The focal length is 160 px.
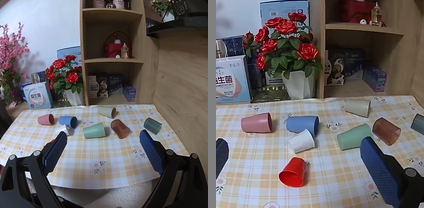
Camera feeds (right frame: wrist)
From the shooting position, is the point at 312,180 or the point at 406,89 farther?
the point at 406,89

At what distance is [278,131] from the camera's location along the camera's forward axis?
22.81 inches

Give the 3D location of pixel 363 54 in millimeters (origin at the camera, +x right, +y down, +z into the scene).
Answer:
(291, -310, 992)

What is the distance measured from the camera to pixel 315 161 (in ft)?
1.555

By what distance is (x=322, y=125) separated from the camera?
0.629m

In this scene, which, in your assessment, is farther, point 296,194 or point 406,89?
point 406,89

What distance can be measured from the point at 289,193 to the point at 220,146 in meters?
0.348

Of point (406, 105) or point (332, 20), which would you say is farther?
point (332, 20)

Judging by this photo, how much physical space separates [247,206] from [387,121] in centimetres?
51.4

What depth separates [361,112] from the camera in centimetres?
65.9

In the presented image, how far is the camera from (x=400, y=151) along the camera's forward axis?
1.671ft

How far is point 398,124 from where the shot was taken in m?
0.640

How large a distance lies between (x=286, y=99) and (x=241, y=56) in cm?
32.1

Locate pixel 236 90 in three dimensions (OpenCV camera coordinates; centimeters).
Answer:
(-42.1, -6.5, 74.9)

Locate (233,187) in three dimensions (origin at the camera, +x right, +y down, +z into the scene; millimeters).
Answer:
(-223, 236, 357)

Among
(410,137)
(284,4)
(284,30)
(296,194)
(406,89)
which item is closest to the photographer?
(296,194)

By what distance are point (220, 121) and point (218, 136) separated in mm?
96

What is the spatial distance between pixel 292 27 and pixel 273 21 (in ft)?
0.387

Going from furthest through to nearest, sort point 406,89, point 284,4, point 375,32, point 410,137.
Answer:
point 375,32
point 406,89
point 284,4
point 410,137

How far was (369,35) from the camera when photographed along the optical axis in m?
0.996

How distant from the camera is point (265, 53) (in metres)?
0.605

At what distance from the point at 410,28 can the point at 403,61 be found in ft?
0.579

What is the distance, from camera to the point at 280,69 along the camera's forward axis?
0.658 m
